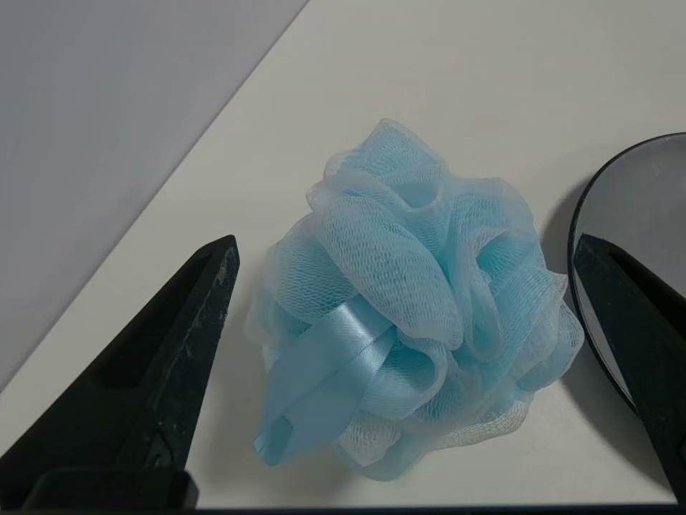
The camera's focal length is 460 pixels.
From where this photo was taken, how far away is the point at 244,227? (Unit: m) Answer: 0.294
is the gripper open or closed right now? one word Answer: open
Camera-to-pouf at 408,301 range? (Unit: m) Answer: 0.139
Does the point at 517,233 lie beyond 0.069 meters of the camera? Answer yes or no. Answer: Yes.
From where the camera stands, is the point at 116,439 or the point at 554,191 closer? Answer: point at 116,439
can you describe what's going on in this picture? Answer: a light blue mesh bath pouf with a shiny ribbon sits on a white surface, between two dark gripper fingers. on the right there's part of a round greyish thing with a dark rim, and the area at the upper left is plain grey.
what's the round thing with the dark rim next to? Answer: the blue mesh bath pouf
